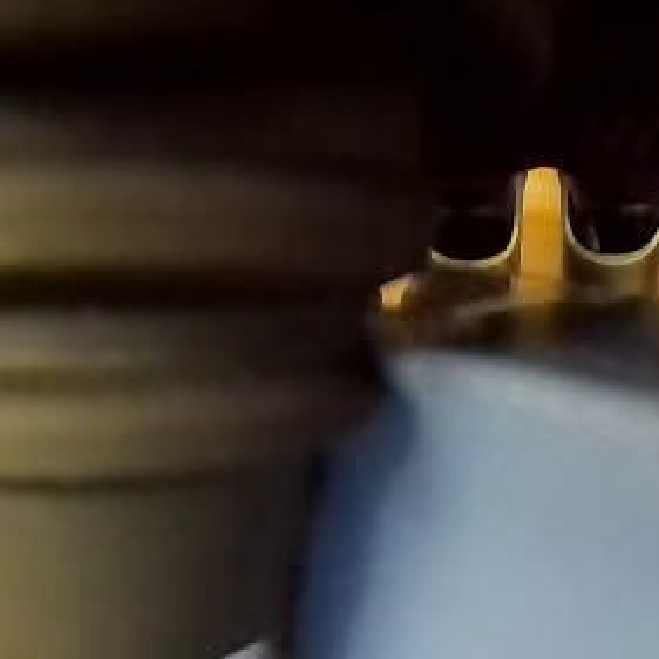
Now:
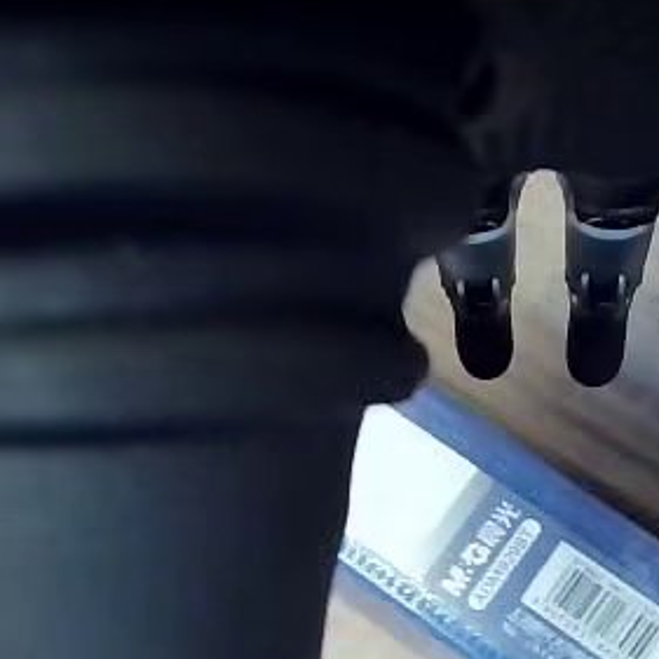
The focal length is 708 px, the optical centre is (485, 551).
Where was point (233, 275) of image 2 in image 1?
on the gripper
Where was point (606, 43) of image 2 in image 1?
on the gripper
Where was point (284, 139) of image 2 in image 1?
on the gripper
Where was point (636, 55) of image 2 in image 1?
on the gripper
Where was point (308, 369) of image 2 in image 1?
on the gripper
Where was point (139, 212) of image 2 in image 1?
on the gripper
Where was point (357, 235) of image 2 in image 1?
on the gripper
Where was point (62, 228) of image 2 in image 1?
on the gripper
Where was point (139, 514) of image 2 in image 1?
on the gripper
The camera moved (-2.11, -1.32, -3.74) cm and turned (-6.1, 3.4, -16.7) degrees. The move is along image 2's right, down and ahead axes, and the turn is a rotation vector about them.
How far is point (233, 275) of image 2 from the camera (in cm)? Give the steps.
Same point in image 1: it moves with the camera, so can't triangulate
Depth by eye ≈ 3.9 cm
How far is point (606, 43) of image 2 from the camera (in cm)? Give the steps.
Same point in image 1: it moves with the camera, so can't triangulate
Depth by eye ≈ 5.3 cm
